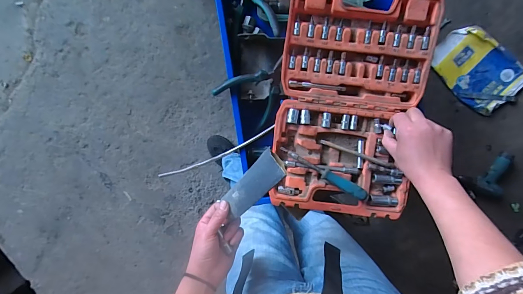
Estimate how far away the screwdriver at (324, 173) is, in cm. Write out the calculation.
Edge pixels: (280, 149), (368, 195)
True size parallel to the image plane ≈ 17.0 cm
Apparent size = √((368 − 280)² + (195 − 149)²) = 99 px
Focal length ≈ 290 px
Distance from the camera = focal length × true size ÷ apparent size = 290 × 17.0 ÷ 99 = 49.8 cm
